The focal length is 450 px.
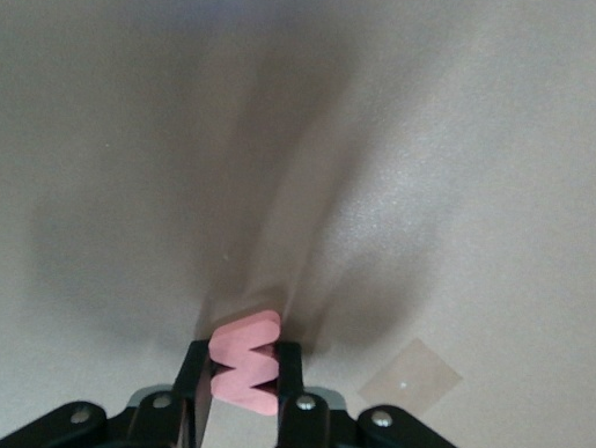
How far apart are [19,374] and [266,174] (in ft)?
0.39

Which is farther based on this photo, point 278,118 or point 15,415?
point 15,415

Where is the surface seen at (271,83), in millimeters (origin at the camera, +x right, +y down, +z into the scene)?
(-8, -44, 138)

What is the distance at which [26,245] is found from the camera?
5.85 inches

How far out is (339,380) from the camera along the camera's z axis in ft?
0.54

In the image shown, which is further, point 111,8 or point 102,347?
point 102,347

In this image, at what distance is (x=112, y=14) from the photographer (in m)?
0.13

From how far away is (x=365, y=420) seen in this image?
112mm

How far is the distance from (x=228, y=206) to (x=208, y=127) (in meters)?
0.03

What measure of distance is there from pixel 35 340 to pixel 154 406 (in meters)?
0.07

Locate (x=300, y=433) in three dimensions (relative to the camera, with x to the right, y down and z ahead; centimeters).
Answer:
(0.0, 4.9, 10.6)

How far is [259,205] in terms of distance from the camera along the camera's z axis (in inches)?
5.81

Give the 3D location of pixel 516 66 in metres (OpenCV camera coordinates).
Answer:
(0.068, -0.049, 0.139)

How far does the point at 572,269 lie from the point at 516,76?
0.07 m

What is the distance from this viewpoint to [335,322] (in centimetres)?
15.9

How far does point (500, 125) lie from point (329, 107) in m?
0.06

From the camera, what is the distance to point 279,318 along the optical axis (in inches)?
6.13

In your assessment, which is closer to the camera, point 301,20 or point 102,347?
point 301,20

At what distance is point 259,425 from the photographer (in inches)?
6.64

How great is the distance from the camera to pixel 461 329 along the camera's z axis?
16.1cm

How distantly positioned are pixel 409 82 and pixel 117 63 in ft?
0.30
